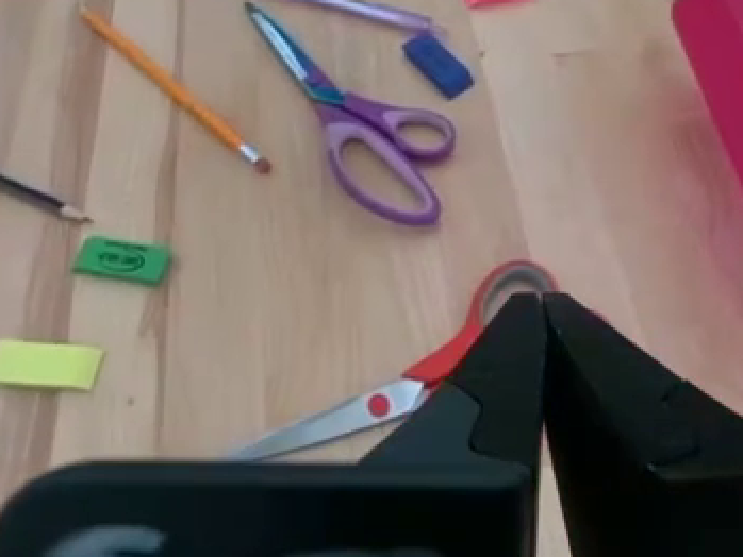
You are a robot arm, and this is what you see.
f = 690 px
To drag a selection box from the center of the orange pencil @ x=122, y=45 to the center of the red scissors @ x=392, y=400 in top-origin pixel coordinates, would the y displacement be negative or positive?
Options: negative | positive
positive
After a horizontal flip of the picture, which one should I tell a viewer is the leftmost, the red scissors @ x=392, y=400 or the orange pencil @ x=122, y=45?
Options: the red scissors | the orange pencil
the red scissors
To drag a cursor across this photo from the red scissors @ x=392, y=400 to the orange pencil @ x=122, y=45, which way would you move the mouse, left or right?
Options: left | right
left
Looking from the bottom of the picture upward, is the orange pencil @ x=122, y=45 seen later than the red scissors @ x=392, y=400?
Options: no | yes
yes
